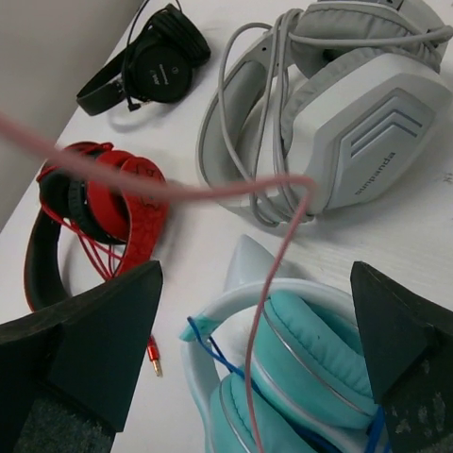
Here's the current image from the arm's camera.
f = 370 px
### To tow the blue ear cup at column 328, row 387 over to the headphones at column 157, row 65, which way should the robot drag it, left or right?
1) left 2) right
1

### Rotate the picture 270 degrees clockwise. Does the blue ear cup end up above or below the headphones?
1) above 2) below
1

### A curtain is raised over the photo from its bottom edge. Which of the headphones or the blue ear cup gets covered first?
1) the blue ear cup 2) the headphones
1

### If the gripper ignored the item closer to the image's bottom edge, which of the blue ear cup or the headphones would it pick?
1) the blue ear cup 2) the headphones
2

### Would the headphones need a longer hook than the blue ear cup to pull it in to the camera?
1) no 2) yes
2

